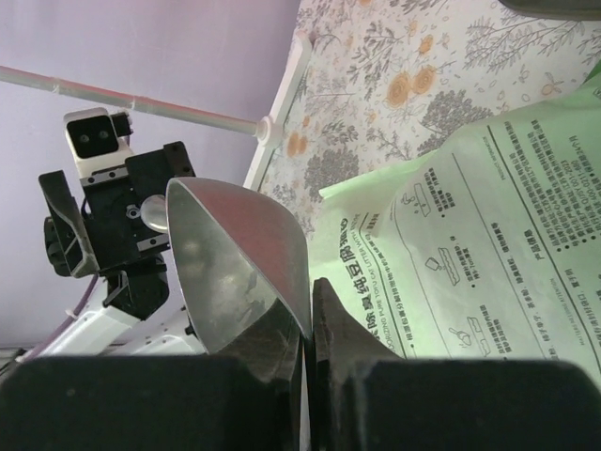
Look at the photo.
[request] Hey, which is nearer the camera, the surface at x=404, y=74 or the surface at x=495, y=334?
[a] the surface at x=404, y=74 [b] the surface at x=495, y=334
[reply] [b] the surface at x=495, y=334
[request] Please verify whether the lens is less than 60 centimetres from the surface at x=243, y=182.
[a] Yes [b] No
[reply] [b] No
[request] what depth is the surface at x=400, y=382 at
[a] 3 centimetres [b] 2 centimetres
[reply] [a] 3 centimetres
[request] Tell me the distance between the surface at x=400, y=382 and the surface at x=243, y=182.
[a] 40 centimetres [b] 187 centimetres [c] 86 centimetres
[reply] [c] 86 centimetres
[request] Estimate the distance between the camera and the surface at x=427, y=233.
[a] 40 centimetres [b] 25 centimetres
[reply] [b] 25 centimetres
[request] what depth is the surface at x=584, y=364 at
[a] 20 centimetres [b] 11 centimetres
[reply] [a] 20 centimetres
